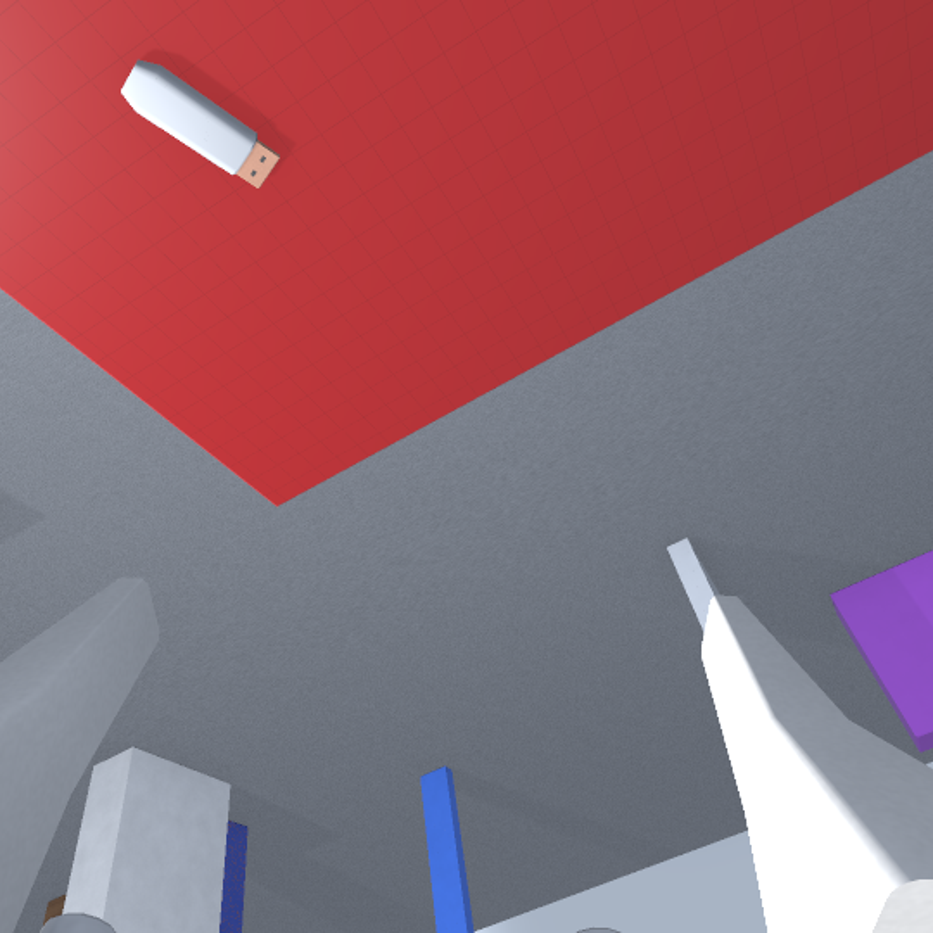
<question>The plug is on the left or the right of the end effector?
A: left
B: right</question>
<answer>A</answer>
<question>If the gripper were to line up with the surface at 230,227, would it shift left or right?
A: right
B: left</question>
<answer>B</answer>
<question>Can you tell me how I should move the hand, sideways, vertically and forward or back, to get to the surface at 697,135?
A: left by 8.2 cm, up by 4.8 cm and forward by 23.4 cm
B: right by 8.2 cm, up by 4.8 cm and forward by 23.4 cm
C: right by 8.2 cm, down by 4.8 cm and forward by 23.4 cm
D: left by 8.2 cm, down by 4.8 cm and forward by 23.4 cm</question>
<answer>B</answer>
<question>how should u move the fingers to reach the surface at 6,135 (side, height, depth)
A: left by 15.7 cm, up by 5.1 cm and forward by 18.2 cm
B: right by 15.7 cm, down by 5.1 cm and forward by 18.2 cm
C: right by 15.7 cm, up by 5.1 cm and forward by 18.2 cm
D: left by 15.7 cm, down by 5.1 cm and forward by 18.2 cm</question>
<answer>A</answer>
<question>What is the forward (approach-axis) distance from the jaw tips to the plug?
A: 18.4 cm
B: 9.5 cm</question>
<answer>A</answer>
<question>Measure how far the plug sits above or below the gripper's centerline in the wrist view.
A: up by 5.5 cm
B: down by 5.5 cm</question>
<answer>A</answer>
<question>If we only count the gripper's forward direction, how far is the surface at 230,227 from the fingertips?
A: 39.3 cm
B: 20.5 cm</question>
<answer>B</answer>
